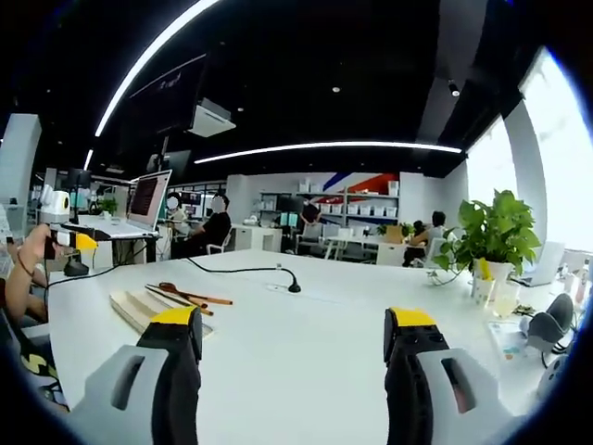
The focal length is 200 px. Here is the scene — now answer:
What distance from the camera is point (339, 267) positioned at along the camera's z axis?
898mm

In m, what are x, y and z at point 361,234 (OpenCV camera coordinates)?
(1.094, 0.188, 2.993)

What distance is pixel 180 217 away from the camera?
8.305 feet

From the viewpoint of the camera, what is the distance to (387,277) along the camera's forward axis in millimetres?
727

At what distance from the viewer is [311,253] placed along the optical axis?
13.920 ft

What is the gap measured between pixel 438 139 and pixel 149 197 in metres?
4.358

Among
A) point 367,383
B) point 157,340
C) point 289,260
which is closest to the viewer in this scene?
point 157,340

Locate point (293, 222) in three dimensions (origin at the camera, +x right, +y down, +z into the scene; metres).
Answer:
(-0.003, -0.006, 4.136)

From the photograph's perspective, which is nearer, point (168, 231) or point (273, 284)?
point (273, 284)

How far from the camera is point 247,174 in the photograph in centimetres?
574.4

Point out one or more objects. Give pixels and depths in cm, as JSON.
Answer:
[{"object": "case", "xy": [139, 304], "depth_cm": 29.4}]

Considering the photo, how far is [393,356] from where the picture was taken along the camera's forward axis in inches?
2.55

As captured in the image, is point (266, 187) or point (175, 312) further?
point (266, 187)

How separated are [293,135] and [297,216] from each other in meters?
1.748

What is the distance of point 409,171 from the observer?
4.471 m

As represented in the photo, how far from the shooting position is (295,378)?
19.5 centimetres

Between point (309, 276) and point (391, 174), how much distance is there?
4966 mm

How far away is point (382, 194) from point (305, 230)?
222.7 centimetres
